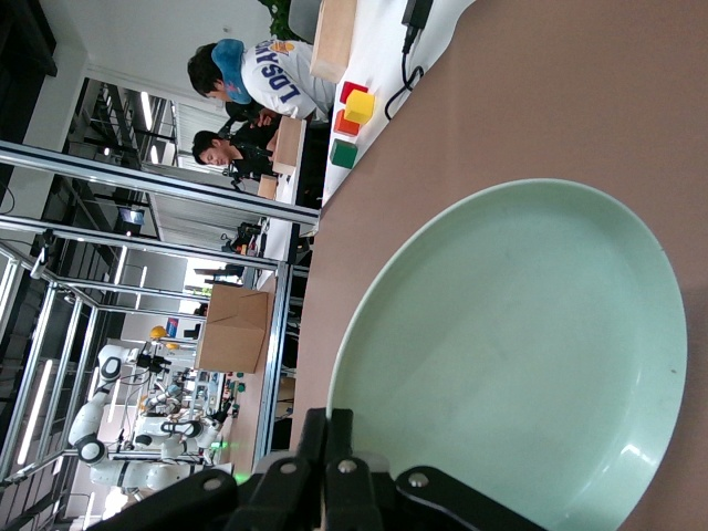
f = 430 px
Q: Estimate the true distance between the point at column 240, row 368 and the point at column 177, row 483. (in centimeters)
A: 216.2 cm
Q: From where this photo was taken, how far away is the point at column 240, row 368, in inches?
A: 84.8 in
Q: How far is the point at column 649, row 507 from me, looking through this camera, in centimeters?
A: 23.7 cm
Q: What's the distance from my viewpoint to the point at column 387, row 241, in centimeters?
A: 68.1 cm
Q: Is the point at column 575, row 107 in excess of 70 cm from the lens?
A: no
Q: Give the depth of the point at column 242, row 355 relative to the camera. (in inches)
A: 83.5 in
